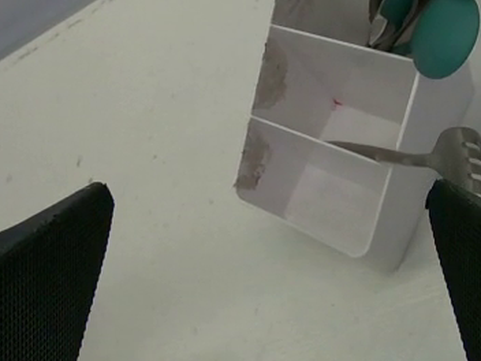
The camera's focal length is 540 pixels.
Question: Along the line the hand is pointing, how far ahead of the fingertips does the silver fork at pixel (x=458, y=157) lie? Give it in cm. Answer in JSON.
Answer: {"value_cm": 4.3}

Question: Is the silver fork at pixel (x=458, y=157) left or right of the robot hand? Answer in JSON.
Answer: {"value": "right"}

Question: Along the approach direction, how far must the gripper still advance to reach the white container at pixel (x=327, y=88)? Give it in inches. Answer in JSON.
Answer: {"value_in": 6.7}

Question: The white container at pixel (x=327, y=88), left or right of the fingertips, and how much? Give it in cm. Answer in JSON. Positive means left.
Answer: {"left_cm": -3.6}

